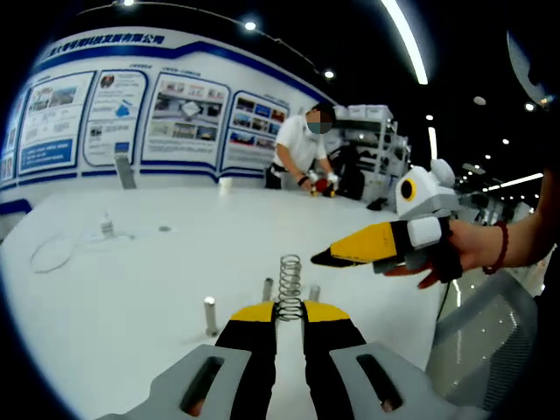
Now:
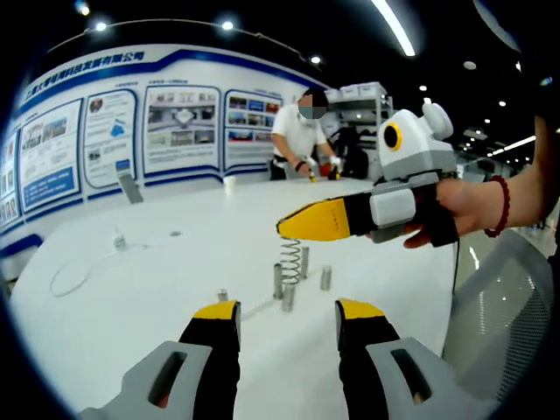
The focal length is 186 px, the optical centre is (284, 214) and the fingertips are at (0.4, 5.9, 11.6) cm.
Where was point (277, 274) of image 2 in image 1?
[267, 288]
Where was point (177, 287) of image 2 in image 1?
[162, 286]
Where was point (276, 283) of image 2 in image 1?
[264, 296]
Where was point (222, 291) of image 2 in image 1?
[210, 301]
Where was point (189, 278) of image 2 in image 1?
[175, 279]
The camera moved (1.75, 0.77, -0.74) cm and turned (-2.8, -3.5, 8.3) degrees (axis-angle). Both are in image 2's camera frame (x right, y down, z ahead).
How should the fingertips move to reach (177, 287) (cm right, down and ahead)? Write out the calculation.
Match in image 1: (162, 286)
Lens distortion: too large to triangulate
Depth by eye ~ 25.8 cm
Right of the camera ~ -18.0 cm
Down from the camera ~ 12.3 cm
From the fingertips = (right, down, depth) - fingertips = (-18.0, 12.3, 25.8) - (0.4, 5.9, 11.6) = (-18.4, 6.4, 14.2) cm
Between the fingers? no
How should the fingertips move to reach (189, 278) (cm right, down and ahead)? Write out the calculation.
Match in image 1: (175, 279)
Lens distortion: too large to triangulate
Depth by eye ~ 28.5 cm
Right of the camera ~ -16.8 cm
Down from the camera ~ 11.4 cm
From the fingertips = (right, down, depth) - fingertips = (-16.8, 11.4, 28.5) - (0.4, 5.9, 11.6) = (-17.2, 5.5, 16.9) cm
Between the fingers? no
